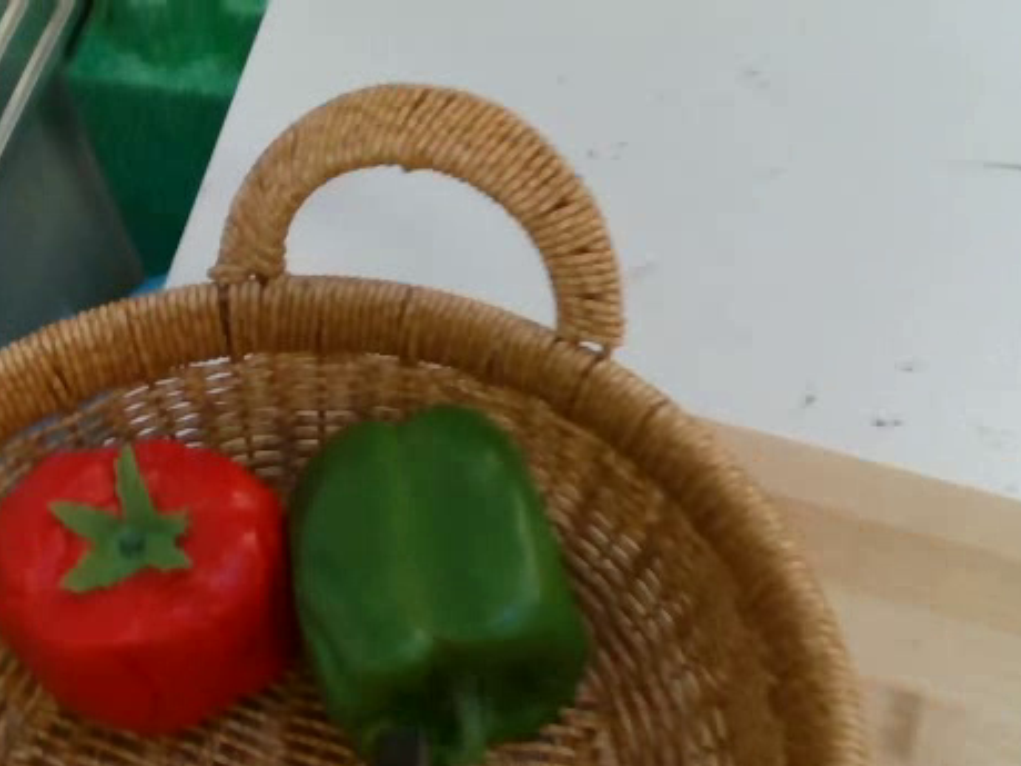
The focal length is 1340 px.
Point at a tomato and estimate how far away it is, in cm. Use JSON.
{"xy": [136, 582], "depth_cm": 32.0}
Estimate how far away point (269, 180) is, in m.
0.338
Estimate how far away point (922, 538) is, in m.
0.392
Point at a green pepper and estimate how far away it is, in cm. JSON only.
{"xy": [429, 582], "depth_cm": 31.1}
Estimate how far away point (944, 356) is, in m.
0.437
